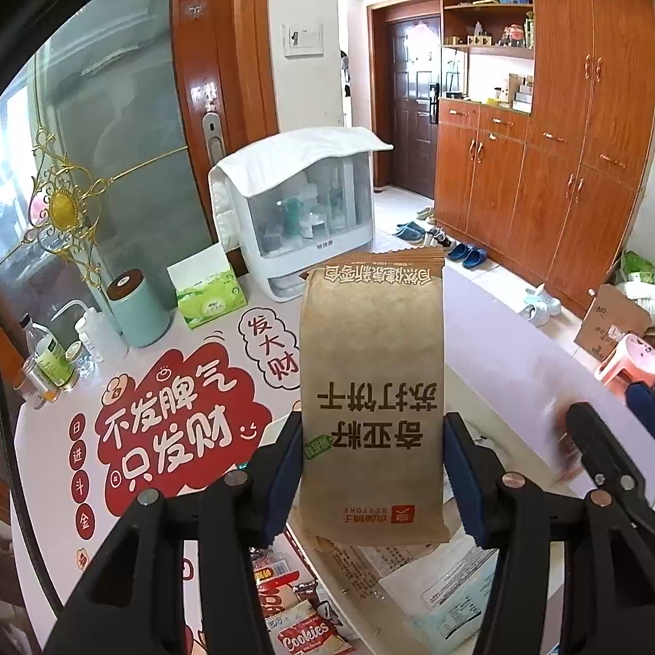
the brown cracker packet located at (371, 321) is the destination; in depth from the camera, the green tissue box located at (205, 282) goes closer
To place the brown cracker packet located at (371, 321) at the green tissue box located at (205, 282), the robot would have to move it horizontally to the left in the image.
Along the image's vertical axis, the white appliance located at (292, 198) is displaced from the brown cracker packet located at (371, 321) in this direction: up.
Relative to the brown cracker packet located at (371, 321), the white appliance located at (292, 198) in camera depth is farther.
